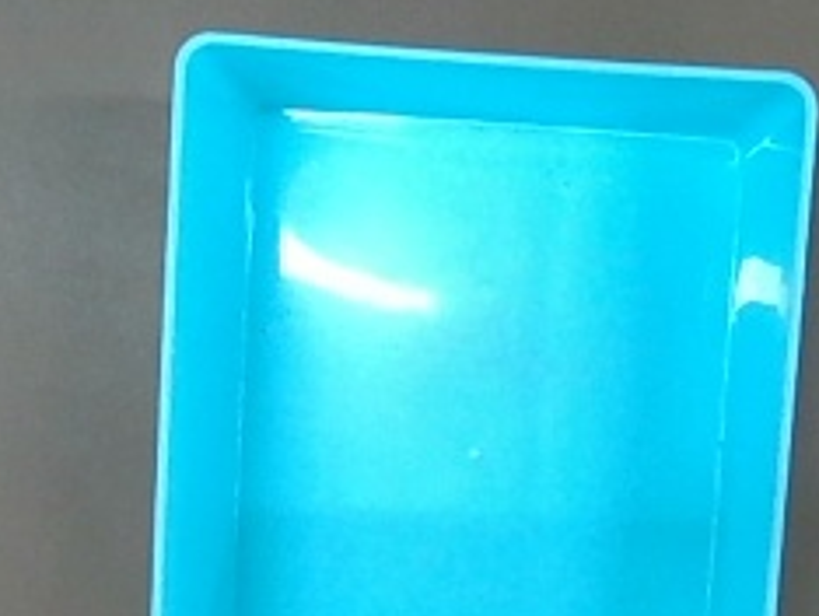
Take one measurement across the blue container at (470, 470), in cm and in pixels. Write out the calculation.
Physical span ≈ 24.7 cm
Edges: (158, 449), (790, 482)
Span in the image = √((790 − 158)² + (482 − 449)²) = 633 px
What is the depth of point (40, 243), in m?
0.61
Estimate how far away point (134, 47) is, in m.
0.60
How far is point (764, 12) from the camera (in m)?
0.60
